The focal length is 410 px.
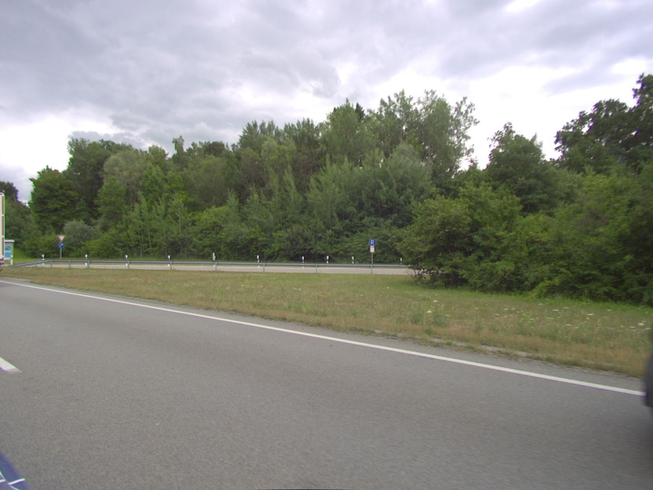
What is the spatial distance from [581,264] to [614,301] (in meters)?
1.59

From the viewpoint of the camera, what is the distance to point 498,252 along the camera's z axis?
61.4 feet

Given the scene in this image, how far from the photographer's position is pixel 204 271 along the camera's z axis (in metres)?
33.9

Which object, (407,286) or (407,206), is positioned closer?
(407,286)

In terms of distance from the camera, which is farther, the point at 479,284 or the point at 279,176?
the point at 279,176

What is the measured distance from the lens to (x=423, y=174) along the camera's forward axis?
43844 mm

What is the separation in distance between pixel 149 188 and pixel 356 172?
3964 centimetres

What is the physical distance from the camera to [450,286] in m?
21.0

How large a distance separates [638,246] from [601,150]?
4663 cm

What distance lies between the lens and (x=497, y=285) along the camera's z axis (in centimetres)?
1769

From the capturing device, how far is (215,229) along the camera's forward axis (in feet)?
176

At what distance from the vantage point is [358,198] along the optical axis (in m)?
45.9

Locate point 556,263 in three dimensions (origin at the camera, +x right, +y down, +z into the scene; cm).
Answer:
(919, 70, 1680)

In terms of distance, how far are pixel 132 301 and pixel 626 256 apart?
16828 mm

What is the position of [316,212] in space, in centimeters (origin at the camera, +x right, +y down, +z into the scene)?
(-128, -364, 4755)

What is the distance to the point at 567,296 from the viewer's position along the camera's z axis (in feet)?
51.8

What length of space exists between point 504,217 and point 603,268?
4401 mm

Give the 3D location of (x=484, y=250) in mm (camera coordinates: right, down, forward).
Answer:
(7334, 273, 19401)

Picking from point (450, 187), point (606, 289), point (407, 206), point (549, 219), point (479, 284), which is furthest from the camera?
point (450, 187)

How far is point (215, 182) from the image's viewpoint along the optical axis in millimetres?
65826

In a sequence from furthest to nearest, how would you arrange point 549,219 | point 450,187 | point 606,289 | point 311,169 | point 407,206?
1. point 311,169
2. point 450,187
3. point 407,206
4. point 549,219
5. point 606,289

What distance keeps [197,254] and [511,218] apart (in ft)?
142
